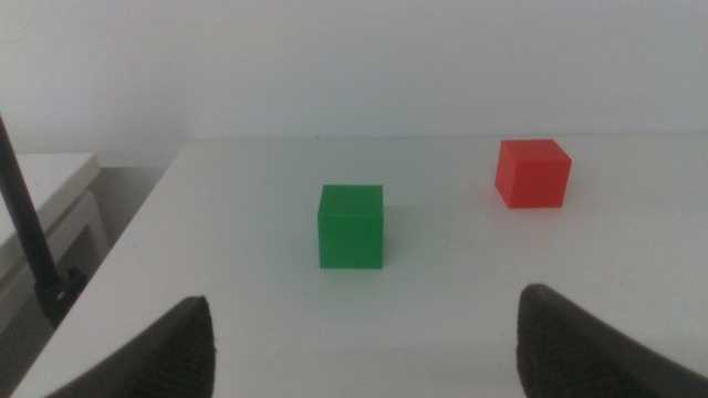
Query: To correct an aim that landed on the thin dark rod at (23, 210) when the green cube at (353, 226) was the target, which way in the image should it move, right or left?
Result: right
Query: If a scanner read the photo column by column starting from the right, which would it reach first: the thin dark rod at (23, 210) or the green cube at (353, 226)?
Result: the green cube
